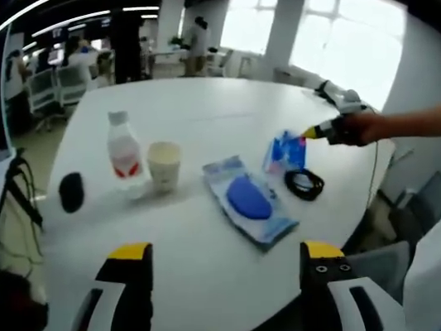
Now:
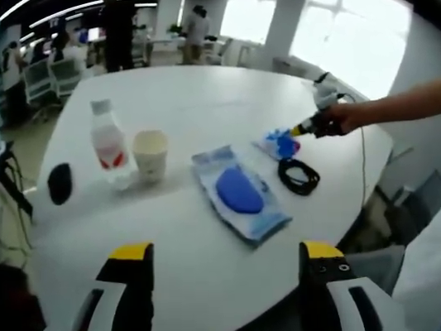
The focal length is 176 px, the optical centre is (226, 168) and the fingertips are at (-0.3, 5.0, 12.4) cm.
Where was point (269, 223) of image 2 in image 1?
[278, 228]
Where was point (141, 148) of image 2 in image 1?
[155, 158]
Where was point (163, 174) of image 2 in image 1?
[176, 183]
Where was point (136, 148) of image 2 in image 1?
[151, 158]
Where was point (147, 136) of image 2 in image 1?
[161, 147]
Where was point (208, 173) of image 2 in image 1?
[218, 182]
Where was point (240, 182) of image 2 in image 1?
[249, 190]
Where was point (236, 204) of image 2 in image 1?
[246, 211]
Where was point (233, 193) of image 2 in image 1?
[243, 200]
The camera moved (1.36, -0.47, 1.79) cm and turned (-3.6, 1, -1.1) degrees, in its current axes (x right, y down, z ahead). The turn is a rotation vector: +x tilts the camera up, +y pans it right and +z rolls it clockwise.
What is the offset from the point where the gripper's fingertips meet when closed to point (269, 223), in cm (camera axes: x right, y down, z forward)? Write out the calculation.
In image 1: (278, 228)
Lens distortion: small
With the camera's turn undone = (278, 228) rotated by (3.6, -1, 1.1) degrees = (273, 217)
Shift in y = 217 − 223 = -6 px, too small to triangulate
Estimated depth ≈ 29.1 cm
Right of the camera ≈ 7.6 cm
Down from the camera ≈ 9.6 cm
Offset = (right, down, depth) − fingertips = (7.6, 9.6, 29.1) − (-0.3, 5.0, 12.4) = (7.9, 4.6, 16.7) cm
Between the fingers? no
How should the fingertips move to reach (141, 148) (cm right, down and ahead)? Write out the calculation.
In image 1: (155, 158)
Lens distortion: too large to triangulate
Estimated depth ≈ 26.9 cm
Right of the camera ≈ -14.3 cm
Down from the camera ≈ -3.4 cm
Offset = (right, down, depth) − fingertips = (-14.3, -3.4, 26.9) − (-0.3, 5.0, 12.4) = (-14.0, -8.4, 14.5) cm
Between the fingers? no
